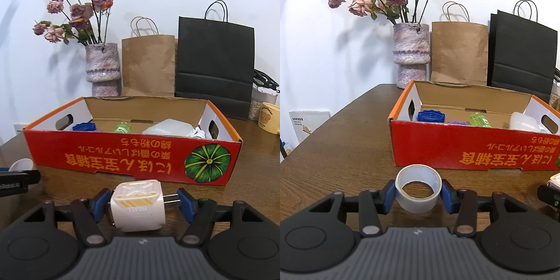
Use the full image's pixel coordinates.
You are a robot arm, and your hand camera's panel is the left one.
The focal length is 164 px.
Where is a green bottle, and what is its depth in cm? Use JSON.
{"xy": [123, 127], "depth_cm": 31.4}
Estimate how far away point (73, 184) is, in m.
0.218
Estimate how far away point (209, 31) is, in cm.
38.0
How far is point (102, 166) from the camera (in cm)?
22.7
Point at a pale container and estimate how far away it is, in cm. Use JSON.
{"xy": [168, 127], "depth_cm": 27.2}
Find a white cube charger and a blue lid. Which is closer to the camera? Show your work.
White cube charger: pixel (137, 204), depth ≈ 11.4 cm
Blue lid: pixel (83, 126), depth ≈ 35.6 cm
Comparison: 11.4 < 35.6
Answer: white cube charger
